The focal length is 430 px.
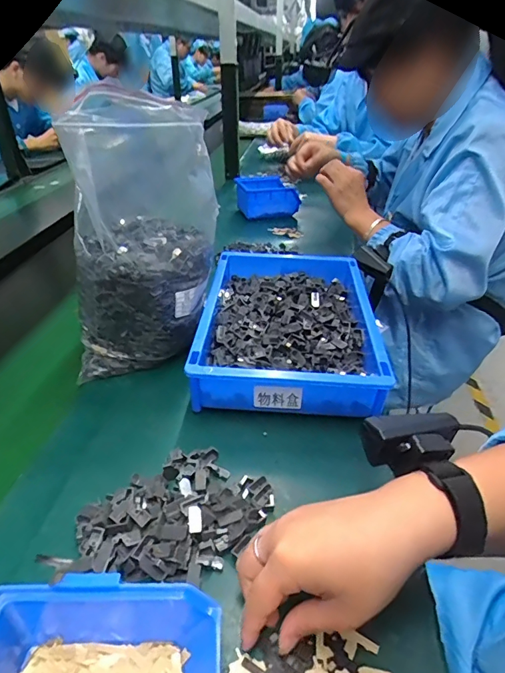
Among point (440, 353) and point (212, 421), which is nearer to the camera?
point (212, 421)

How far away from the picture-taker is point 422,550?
26.3 centimetres

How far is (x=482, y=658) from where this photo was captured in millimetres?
385

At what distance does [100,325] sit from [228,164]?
0.922 metres

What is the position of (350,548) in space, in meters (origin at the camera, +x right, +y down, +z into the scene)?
(0.060, 0.129, 0.263)

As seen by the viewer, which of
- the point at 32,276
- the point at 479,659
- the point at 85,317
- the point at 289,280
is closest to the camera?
the point at 479,659

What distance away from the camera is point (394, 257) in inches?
27.38

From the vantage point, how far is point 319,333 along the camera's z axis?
0.543m

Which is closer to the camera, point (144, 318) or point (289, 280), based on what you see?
point (144, 318)

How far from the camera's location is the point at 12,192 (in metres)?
1.406

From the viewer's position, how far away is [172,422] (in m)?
0.474

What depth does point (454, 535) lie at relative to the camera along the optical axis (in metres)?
0.267

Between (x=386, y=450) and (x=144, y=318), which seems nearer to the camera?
(x=386, y=450)

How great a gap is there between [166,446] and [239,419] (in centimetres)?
8.1

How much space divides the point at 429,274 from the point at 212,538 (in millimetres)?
508

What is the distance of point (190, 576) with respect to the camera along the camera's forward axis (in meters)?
0.325

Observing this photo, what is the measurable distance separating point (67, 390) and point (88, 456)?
0.348ft

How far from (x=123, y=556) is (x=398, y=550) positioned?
20.0cm

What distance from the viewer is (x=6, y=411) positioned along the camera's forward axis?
1.622 ft

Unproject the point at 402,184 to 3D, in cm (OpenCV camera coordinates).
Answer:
(29.9, -30.2, 86.5)

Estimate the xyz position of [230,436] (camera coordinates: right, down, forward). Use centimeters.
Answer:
(-2.3, 10.7, 46.6)

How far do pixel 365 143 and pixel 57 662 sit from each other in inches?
57.99

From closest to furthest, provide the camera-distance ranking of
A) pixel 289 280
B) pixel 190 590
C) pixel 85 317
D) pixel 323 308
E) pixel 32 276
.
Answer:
1. pixel 190 590
2. pixel 85 317
3. pixel 323 308
4. pixel 289 280
5. pixel 32 276
